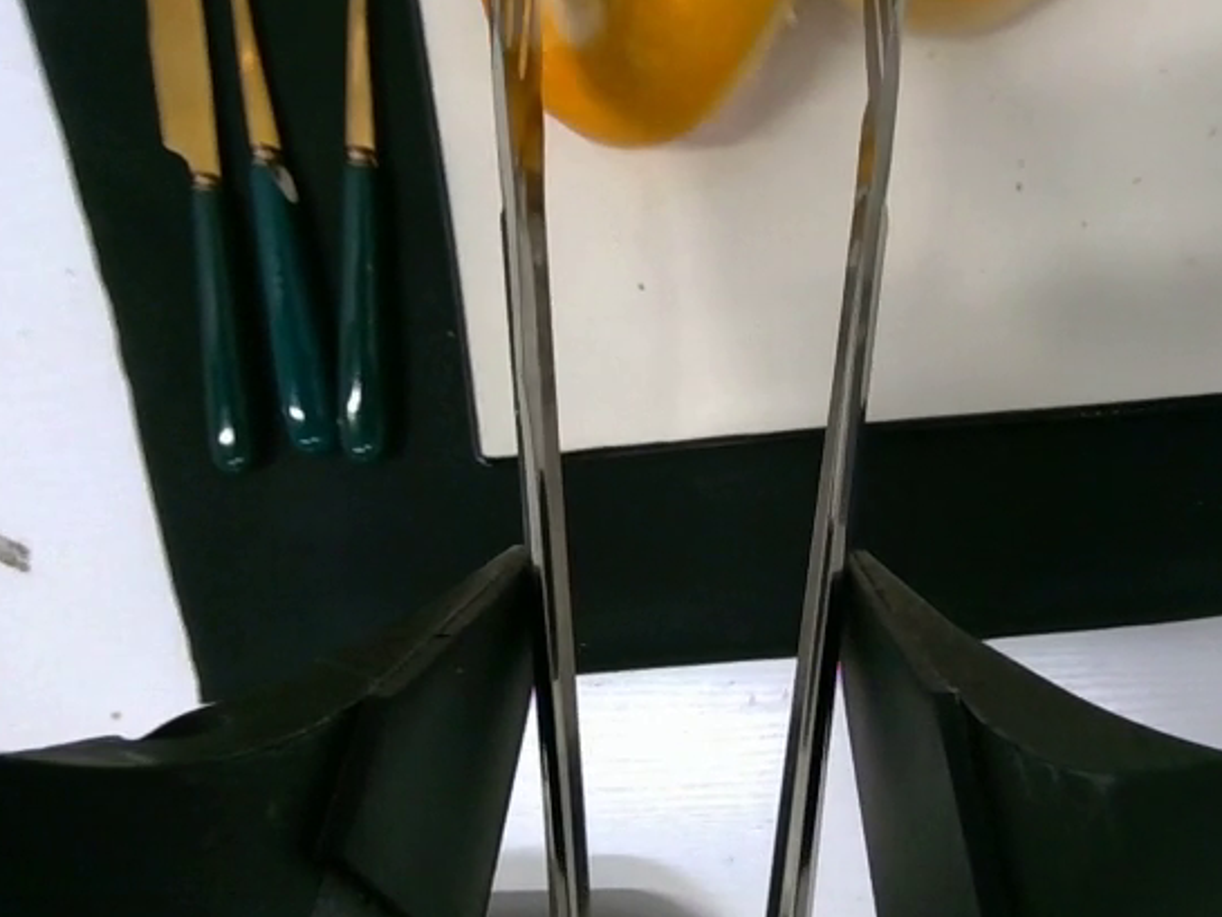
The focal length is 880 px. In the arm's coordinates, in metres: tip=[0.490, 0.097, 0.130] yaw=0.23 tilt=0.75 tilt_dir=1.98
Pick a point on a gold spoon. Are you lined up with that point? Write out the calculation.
Gold spoon: pixel (359, 137)
Where the gripper would land, going straight down: (760, 484)
Error right in the picture ≈ -0.110 m
Error up in the picture ≈ 0.095 m
Picture right, in the arm's axes = (cos(yaw), sin(yaw)) = (cos(0.23), sin(0.23)) = (0.974, 0.228)
Picture up, in the arm's axes = (-sin(yaw), cos(yaw)) = (-0.228, 0.974)
Move = error right × picture right + error up × picture up = -0.110 × (0.974, 0.228) + 0.095 × (-0.228, 0.974) = (-0.129, 0.067) m
New position = tip + move = (0.490, 0.097) + (-0.129, 0.067) = (0.361, 0.164) m
Distance to move = √((-0.129)² + 0.067²) = 0.145 m
Lined up (within 0.02 m)? 0.145 ≥ 0.02, so no
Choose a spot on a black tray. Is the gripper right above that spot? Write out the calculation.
Black tray: pixel (1218, 507)
Where the gripper would land, going straight down: (760, 484)
Error right in the picture ≈ 0.116 m
Error up in the picture ≈ -0.004 m
Picture right, in the arm's axes = (cos(yaw), sin(yaw)) = (cos(0.23), sin(0.23)) = (0.974, 0.228)
Picture up, in the arm's axes = (-sin(yaw), cos(yaw)) = (-0.228, 0.974)
Move = error right × picture right + error up × picture up = 0.116 × (0.974, 0.228) + (-0.004) × (-0.228, 0.974) = (0.114, 0.023) m
New position = tip + move = (0.490, 0.097) + (0.114, 0.023) = (0.604, 0.120) m
Distance to move = √(0.114² + 0.023²) = 0.116 m
Lined up (within 0.02 m)? 0.116 ≥ 0.02, so no
